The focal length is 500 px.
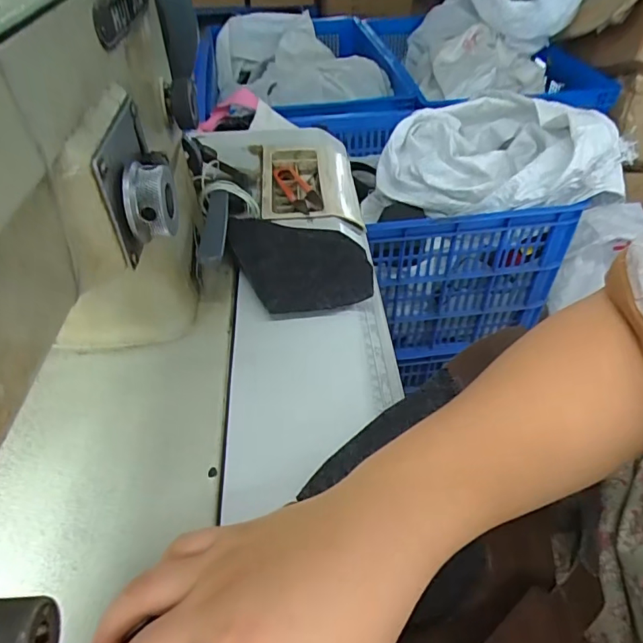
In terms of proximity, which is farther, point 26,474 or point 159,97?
point 159,97

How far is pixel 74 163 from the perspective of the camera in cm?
21.0

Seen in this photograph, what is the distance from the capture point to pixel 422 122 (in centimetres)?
80.1

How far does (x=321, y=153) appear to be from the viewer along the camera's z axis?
550mm

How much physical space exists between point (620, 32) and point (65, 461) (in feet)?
5.186

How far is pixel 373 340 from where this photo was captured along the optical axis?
38.2cm

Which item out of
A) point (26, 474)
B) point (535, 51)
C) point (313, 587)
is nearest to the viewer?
point (313, 587)

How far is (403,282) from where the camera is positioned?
0.787 meters

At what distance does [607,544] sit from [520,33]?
4.826 ft

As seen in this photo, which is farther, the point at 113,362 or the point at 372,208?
the point at 372,208

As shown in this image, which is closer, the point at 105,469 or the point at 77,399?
the point at 105,469

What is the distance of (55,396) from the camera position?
1.105ft

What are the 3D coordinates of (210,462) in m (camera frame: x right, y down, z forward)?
(-0.067, 0.085, 0.300)

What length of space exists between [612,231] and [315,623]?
893mm

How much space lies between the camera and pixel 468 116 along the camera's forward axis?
85.2 centimetres

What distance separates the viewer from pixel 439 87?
1391mm

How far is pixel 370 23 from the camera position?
1.570 m

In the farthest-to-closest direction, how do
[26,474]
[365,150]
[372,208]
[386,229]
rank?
[365,150]
[372,208]
[386,229]
[26,474]

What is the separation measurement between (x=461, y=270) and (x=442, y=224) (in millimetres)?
112

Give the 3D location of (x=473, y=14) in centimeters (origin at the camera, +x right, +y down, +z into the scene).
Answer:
(44.7, -90.2, 146.0)

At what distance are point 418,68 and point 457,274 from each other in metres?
1.049

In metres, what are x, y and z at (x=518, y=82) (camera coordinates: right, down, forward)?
(0.566, -0.686, 1.426)

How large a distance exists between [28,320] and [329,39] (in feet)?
5.341
